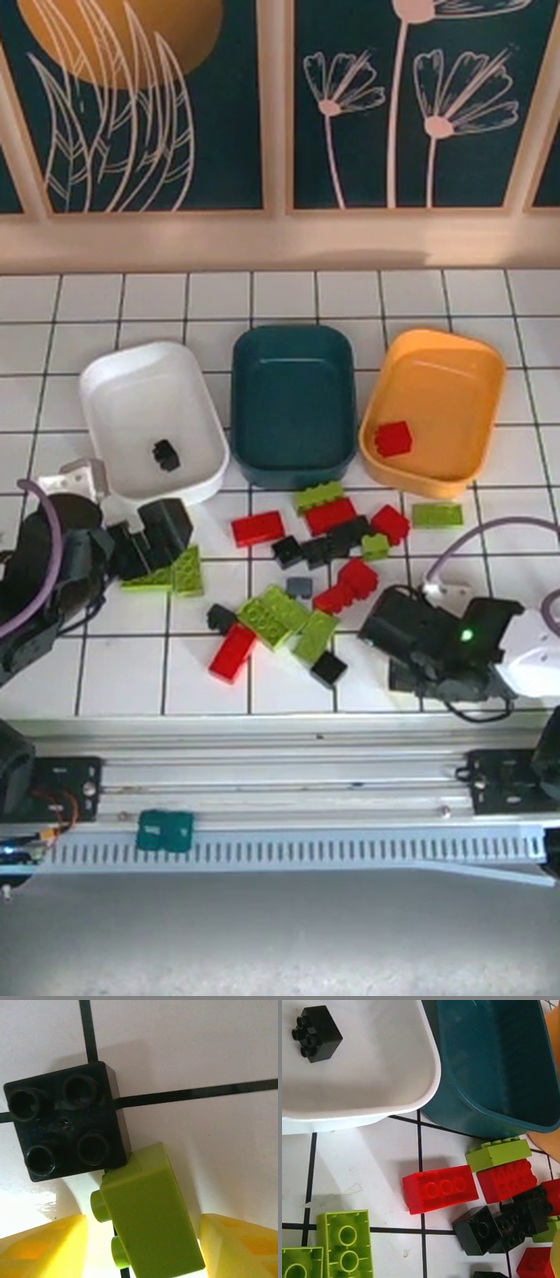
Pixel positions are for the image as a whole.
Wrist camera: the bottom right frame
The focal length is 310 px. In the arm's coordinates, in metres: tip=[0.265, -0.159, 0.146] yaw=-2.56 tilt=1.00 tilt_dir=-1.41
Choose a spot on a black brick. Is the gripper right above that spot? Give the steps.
Black brick: pixel (316, 1032)
Spot straight below the gripper: (290, 1255)
Error right in the picture: about -0.006 m, ignoring height (the point only appears right of the landing spot because of the viewpoint)
Error up in the picture: about 0.153 m
Picture right, in the arm's axes = (cos(yaw), sin(yaw)) = (cos(-2.56), sin(-2.56)) = (-0.836, -0.549)
Picture up, in the arm's axes = (-sin(yaw), cos(yaw)) = (0.549, -0.836)
Move = error right * picture right + error up * picture up = -0.006 * (-0.836, -0.549) + 0.153 * (0.549, -0.836) = (0.089, -0.125) m
New position = tip + move = (0.265, -0.159) + (0.089, -0.125) = (0.354, -0.284) m
Length of the move = sqrt(0.089^2 + (-0.125)^2) = 0.153 m
Lined up (within 0.02 m)? 0.153 >= 0.02, so no
